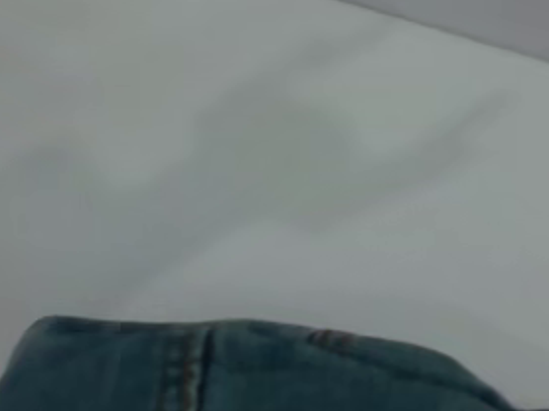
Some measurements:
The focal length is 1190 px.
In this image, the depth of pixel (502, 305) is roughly 0.346 m.
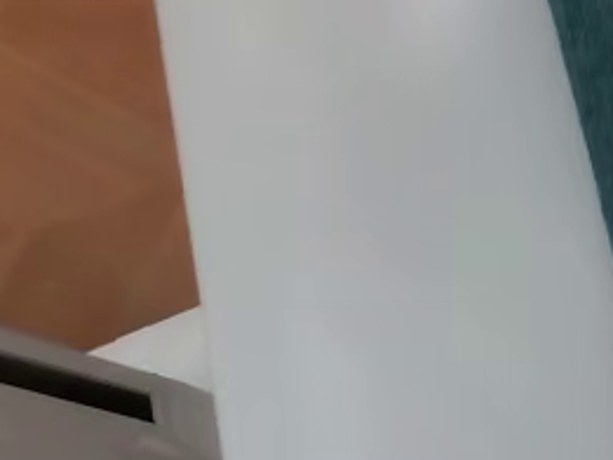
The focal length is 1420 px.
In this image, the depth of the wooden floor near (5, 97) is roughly 1.378 m.
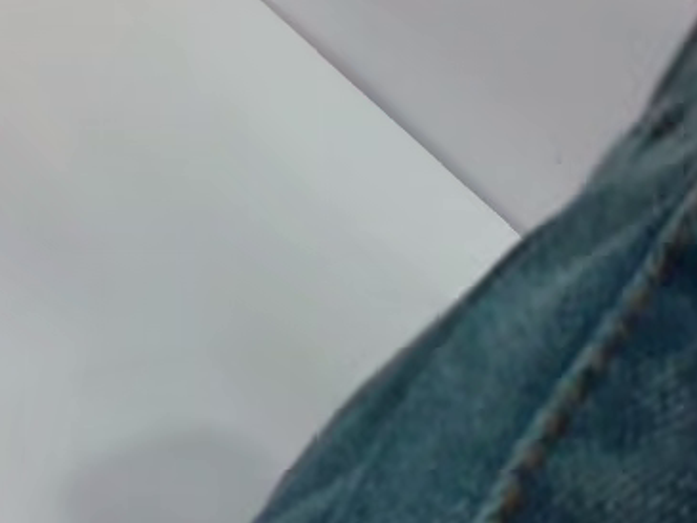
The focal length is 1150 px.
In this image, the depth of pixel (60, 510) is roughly 0.330 m.
